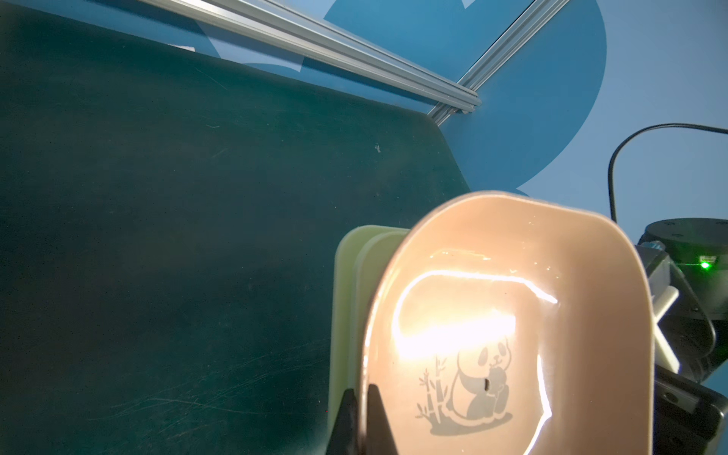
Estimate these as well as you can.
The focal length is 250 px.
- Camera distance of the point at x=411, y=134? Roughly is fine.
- Estimated at 51 cm.
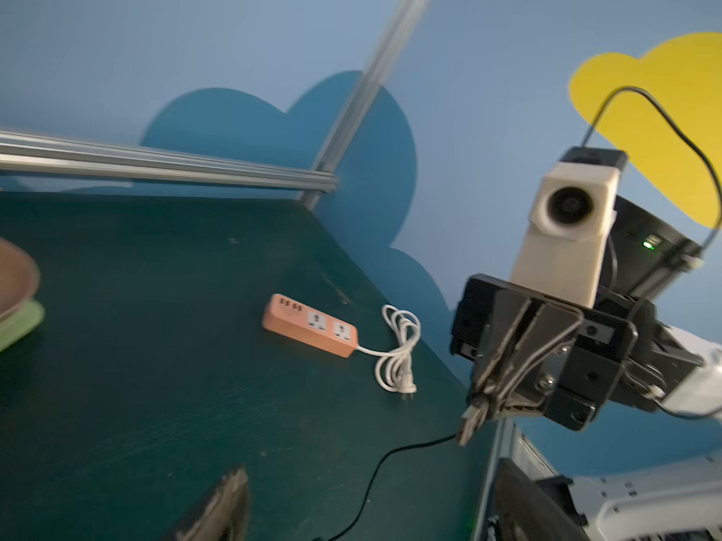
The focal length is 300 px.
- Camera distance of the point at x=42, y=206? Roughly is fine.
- Estimated at 39 cm.
